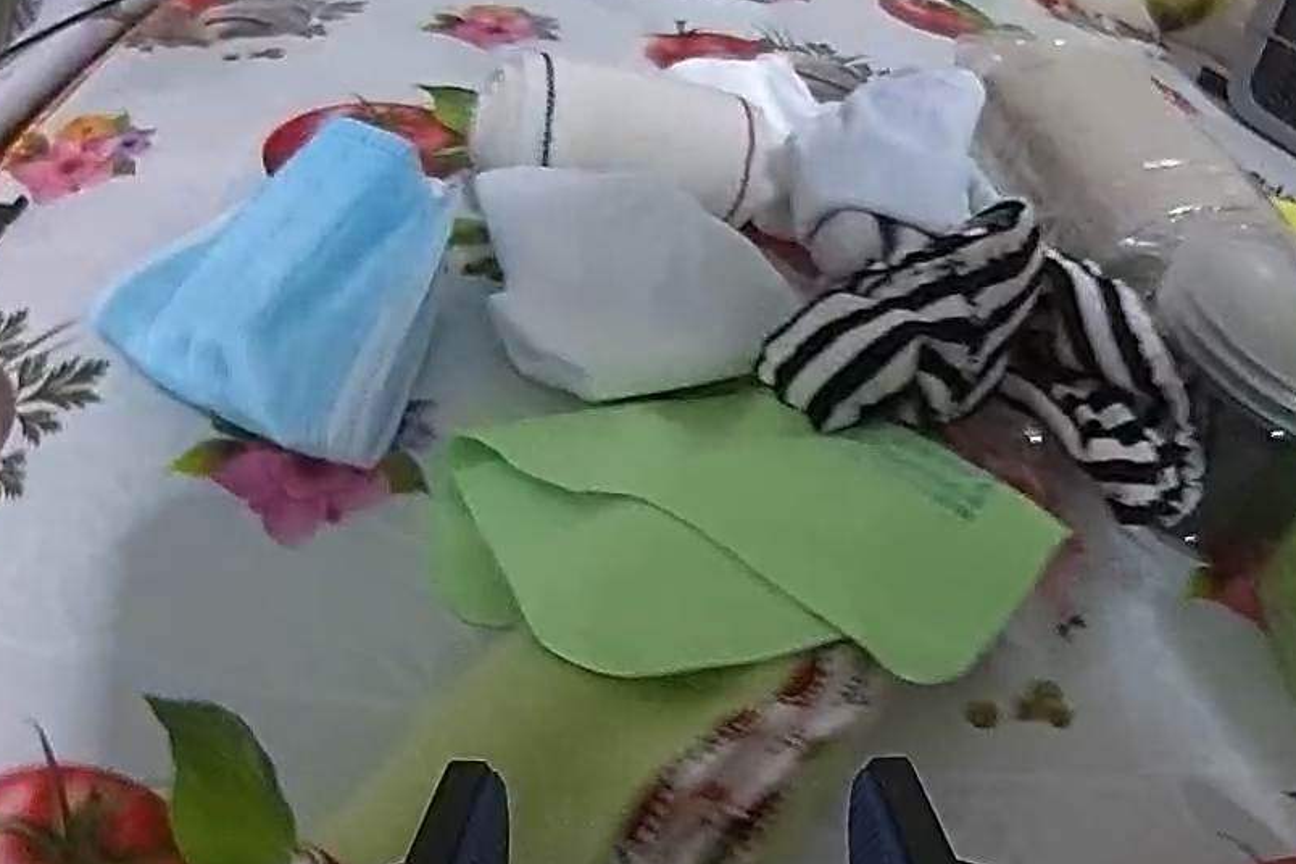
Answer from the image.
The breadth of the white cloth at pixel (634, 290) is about 6.1 centimeters.
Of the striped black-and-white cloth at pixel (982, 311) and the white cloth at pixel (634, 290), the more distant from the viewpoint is the white cloth.
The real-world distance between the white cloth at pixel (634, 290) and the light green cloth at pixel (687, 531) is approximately 7.0 centimeters.
